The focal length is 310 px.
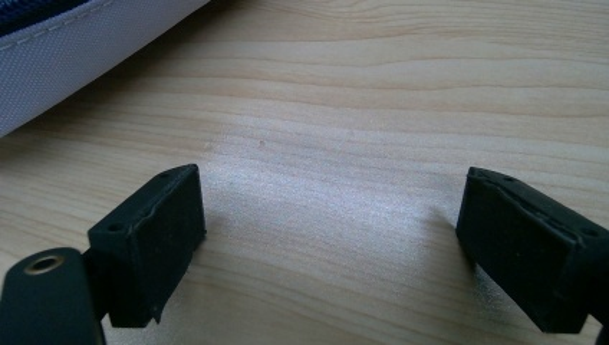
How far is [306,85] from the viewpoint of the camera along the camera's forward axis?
0.417 ft

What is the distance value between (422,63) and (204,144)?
0.096 meters

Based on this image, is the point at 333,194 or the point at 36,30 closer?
the point at 36,30

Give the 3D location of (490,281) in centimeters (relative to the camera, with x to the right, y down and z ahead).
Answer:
(5.6, 3.2, 9.2)

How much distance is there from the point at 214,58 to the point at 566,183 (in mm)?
142

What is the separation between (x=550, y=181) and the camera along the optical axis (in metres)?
0.108

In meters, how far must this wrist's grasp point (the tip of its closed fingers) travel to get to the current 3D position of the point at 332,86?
0.044

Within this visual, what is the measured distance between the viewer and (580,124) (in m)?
0.119

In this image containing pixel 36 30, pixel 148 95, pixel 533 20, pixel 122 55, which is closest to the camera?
pixel 36 30

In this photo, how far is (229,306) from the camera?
0.292ft

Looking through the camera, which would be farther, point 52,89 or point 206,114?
point 206,114

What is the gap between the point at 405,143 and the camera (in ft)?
0.376

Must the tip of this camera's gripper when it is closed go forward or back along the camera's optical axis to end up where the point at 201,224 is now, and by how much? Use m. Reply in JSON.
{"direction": "back", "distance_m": 0.018}

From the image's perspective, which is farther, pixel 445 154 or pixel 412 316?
pixel 445 154

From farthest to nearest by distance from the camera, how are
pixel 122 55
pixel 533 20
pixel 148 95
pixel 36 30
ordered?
pixel 533 20, pixel 148 95, pixel 122 55, pixel 36 30

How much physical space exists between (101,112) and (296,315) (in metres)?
0.105

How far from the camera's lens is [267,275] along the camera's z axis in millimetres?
93

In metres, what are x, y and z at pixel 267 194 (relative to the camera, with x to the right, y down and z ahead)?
(-0.012, 0.008, 0.105)

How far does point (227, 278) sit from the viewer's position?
93 millimetres

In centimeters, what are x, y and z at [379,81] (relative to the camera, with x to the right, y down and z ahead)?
(3.1, -3.7, 12.9)

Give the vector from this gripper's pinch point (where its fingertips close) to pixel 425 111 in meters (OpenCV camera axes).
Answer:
(0.039, -0.030, 0.009)

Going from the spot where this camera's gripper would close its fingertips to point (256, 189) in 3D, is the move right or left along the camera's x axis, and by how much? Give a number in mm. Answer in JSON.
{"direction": "left", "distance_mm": 25}

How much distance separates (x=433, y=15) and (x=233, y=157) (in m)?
0.117

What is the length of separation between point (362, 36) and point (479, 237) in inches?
3.95

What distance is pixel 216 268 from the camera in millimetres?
94

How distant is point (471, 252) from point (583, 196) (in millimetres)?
52

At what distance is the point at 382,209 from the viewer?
10.3 cm
